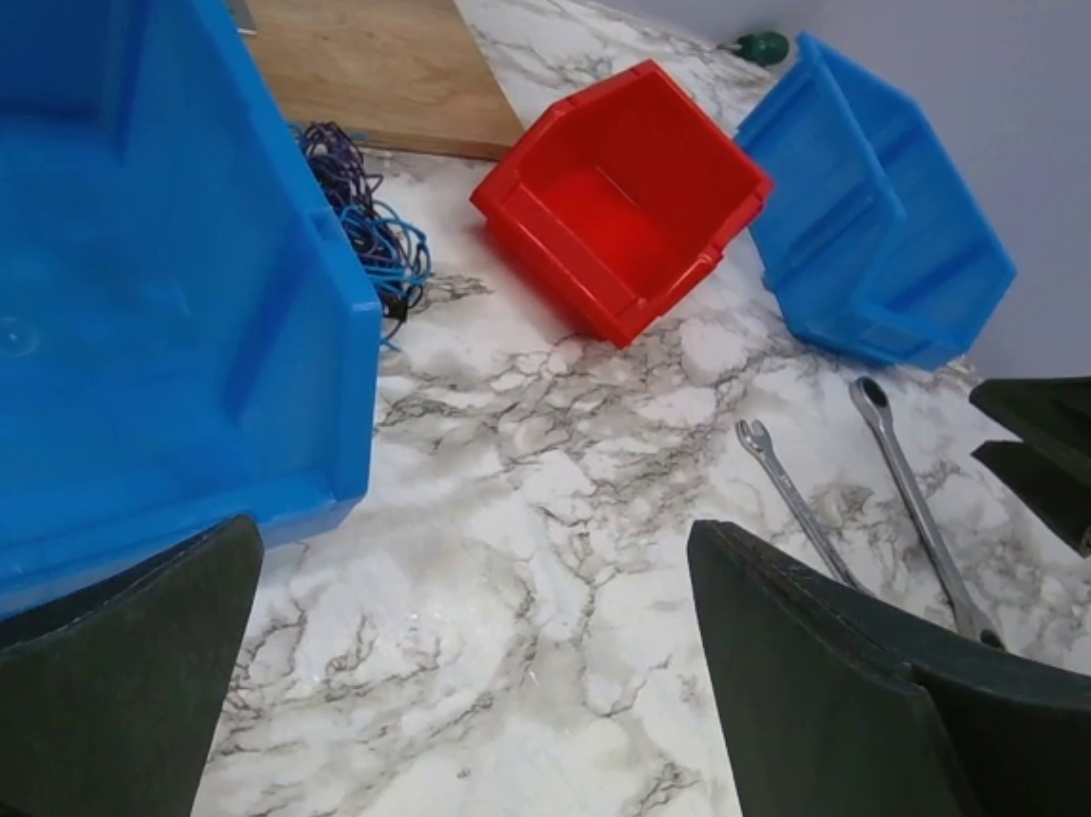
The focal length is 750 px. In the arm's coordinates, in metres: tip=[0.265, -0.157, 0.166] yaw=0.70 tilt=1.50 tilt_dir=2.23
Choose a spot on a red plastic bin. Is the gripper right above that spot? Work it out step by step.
Red plastic bin: at (621, 199)
Going straight down, the gripper lands at: (277, 720)
Gap right in the picture ≈ 0.172 m
Gap up in the picture ≈ 0.379 m
Picture right, in the arm's axes = (cos(yaw), sin(yaw)) = (cos(0.70), sin(0.70)) = (0.765, 0.644)
Picture up, in the arm's axes = (-sin(yaw), cos(yaw)) = (-0.644, 0.765)
Move = gap right × picture right + gap up × picture up = 0.172 × (0.765, 0.644) + 0.379 × (-0.644, 0.765) = (-0.112, 0.401) m
Goal = tip + move = (0.265, -0.157) + (-0.112, 0.401) = (0.153, 0.244) m
Length of the move = √((-0.112)² + 0.401²) = 0.416 m
Lined up (within 0.02 m)? 0.416 ≥ 0.02, so no
